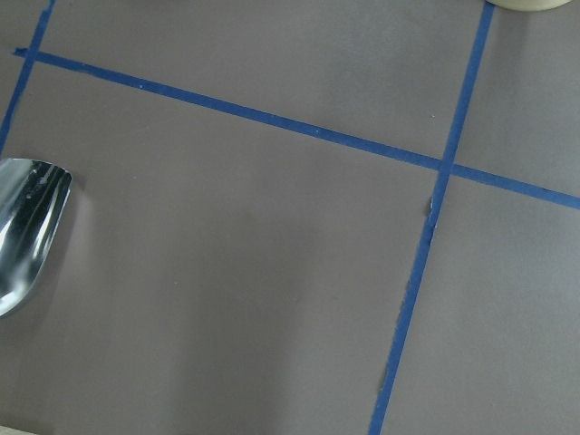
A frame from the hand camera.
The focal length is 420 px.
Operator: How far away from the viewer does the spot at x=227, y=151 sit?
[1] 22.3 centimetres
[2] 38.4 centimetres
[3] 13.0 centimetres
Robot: [2]
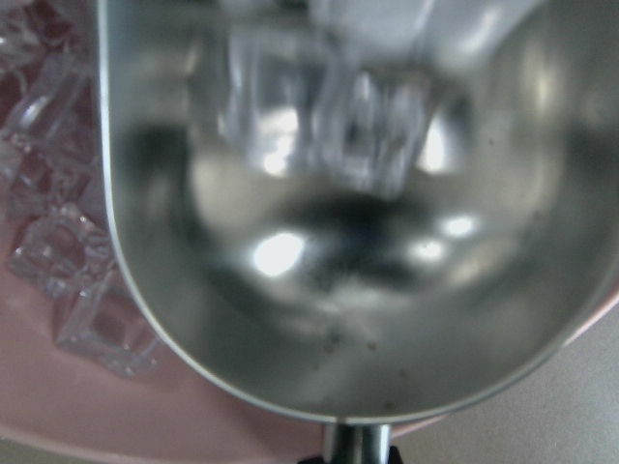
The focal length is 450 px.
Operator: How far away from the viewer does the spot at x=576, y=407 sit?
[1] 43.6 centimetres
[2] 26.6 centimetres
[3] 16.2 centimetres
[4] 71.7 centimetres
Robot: [2]
